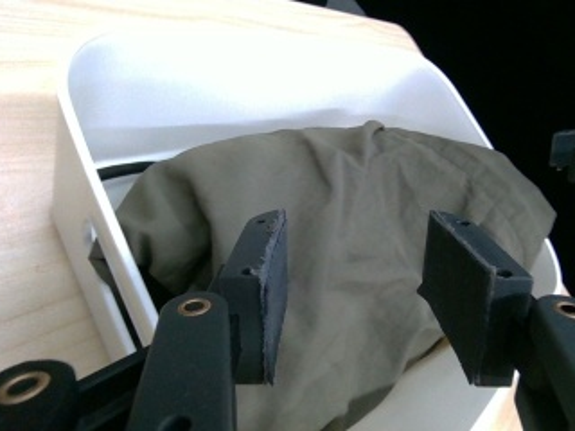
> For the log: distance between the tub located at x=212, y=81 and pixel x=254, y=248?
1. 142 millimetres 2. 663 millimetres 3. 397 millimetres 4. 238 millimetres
1
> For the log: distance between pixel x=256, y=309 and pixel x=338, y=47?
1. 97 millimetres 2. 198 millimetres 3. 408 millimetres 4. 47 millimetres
2
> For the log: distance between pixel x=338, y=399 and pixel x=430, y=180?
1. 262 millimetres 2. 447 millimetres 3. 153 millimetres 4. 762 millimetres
3
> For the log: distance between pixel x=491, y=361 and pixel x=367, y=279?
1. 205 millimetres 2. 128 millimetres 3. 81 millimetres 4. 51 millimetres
2
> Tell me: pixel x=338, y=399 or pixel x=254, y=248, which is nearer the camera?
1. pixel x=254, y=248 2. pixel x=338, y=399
1
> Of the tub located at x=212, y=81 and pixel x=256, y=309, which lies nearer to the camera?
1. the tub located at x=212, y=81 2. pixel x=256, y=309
2
